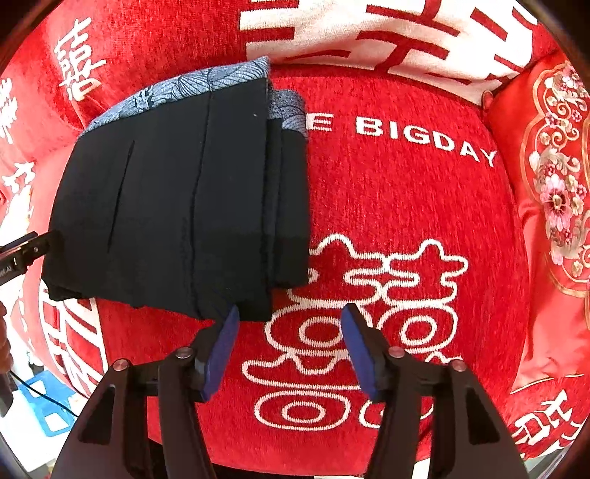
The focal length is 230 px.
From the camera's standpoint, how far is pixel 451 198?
6.66 inches

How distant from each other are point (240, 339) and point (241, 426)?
0.09 metres

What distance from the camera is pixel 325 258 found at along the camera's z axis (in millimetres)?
169

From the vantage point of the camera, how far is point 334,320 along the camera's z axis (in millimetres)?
161

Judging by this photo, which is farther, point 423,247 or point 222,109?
point 423,247

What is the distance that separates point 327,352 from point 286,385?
0.140 feet

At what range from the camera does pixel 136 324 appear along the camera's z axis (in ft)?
0.57

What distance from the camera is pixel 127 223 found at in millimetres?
124

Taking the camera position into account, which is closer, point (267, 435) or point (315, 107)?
point (267, 435)

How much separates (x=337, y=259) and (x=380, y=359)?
102 mm

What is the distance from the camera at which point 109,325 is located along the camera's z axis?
17.6 cm

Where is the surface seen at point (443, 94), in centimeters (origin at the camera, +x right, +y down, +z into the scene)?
(21.1, -21.5, 20.0)

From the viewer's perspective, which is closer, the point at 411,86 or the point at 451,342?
the point at 451,342

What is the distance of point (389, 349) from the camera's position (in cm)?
7.5

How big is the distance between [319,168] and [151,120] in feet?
0.49

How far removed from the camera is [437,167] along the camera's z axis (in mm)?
177

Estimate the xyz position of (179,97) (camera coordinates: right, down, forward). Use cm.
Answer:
(-8.7, -12.1, 13.2)
